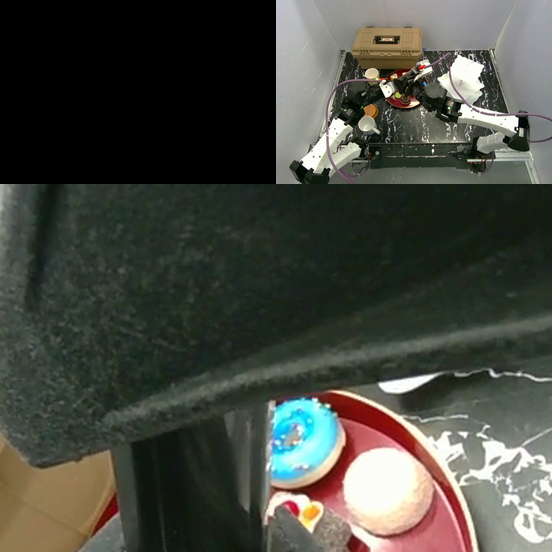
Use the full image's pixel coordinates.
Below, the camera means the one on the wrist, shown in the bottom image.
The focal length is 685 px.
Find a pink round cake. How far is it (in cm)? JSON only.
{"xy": [388, 492], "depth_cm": 42.8}
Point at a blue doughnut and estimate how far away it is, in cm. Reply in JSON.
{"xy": [302, 442], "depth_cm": 47.5}
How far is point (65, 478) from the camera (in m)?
0.512
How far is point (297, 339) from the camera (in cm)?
6.0
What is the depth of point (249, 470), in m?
0.107
